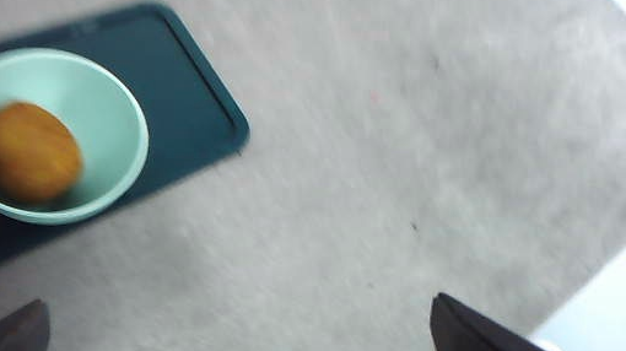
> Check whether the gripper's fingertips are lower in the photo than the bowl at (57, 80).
Yes.
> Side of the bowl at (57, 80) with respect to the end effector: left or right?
Left.
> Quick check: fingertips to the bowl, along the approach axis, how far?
28.6 cm.
